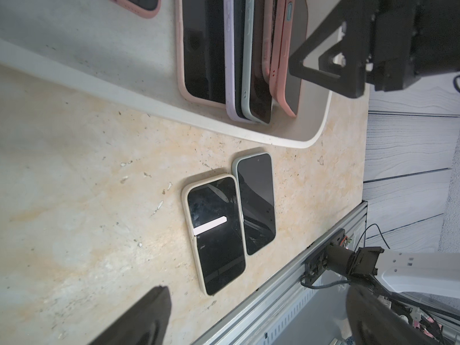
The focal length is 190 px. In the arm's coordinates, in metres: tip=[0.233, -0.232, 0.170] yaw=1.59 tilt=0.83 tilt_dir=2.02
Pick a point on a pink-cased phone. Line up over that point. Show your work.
Pink-cased phone: at (152, 13)
Spot straight below the gripper: (149, 215)
Gap right in the image ≈ 0.011 m
Gap up in the image ≈ 0.176 m
Image right, in the arm's axes = (cos(yaw), sin(yaw)) = (cos(1.59), sin(1.59)) = (-0.019, 1.000)
Image up, in the arm's axes = (-sin(yaw), cos(yaw)) = (-1.000, -0.019)
Move = gap right × image right + gap up × image up = 0.011 × (-0.019, 1.000) + 0.176 × (-1.000, -0.019) = (-0.176, 0.008) m
Target = tip + move = (0.233, -0.232) + (-0.176, 0.008) = (0.057, -0.224) m
Distance to move = √((-0.176)² + 0.008²) = 0.176 m
Lined up already (within 0.02 m)? 0.176 ≥ 0.02, so no
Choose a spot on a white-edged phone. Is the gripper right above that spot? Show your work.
White-edged phone: at (212, 207)
Spot straight below the gripper: (149, 215)
Gap right in the image ≈ 0.069 m
Gap up in the image ≈ -0.003 m
Image right, in the arm's axes = (cos(yaw), sin(yaw)) = (cos(1.59), sin(1.59)) = (-0.019, 1.000)
Image up, in the arm's axes = (-sin(yaw), cos(yaw)) = (-1.000, -0.019)
Move = gap right × image right + gap up × image up = 0.069 × (-0.019, 1.000) + (-0.003) × (-1.000, -0.019) = (0.002, 0.069) m
Target = tip + move = (0.233, -0.232) + (0.002, 0.069) = (0.235, -0.163) m
Distance to move = √(0.002² + 0.069²) = 0.069 m
Lined up (within 0.02 m)? 0.069 ≥ 0.02, so no
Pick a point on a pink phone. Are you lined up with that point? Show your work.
Pink phone: at (292, 12)
Spot straight below the gripper: (149, 215)
Gap right in the image ≈ 0.148 m
Gap up in the image ≈ 0.209 m
Image right, in the arm's axes = (cos(yaw), sin(yaw)) = (cos(1.59), sin(1.59)) = (-0.019, 1.000)
Image up, in the arm's axes = (-sin(yaw), cos(yaw)) = (-1.000, -0.019)
Move = gap right × image right + gap up × image up = 0.148 × (-0.019, 1.000) + 0.209 × (-1.000, -0.019) = (-0.212, 0.144) m
Target = tip + move = (0.233, -0.232) + (-0.212, 0.144) = (0.021, -0.088) m
Distance to move = √((-0.212)² + 0.144²) = 0.256 m
Lined up (within 0.02 m)? 0.256 ≥ 0.02, so no
